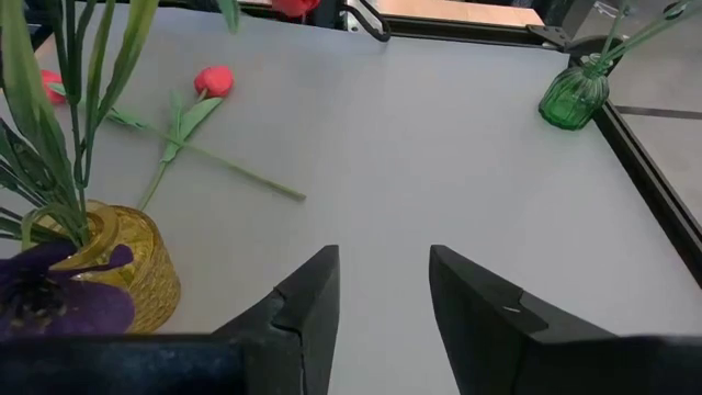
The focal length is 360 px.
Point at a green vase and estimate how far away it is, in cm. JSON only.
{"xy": [576, 94], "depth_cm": 42.2}
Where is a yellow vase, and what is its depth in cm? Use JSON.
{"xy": [121, 225], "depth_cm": 21.1}
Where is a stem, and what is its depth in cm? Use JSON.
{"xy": [161, 165], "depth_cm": 34.1}
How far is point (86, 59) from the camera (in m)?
0.426
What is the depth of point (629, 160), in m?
0.412
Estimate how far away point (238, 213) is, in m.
0.324
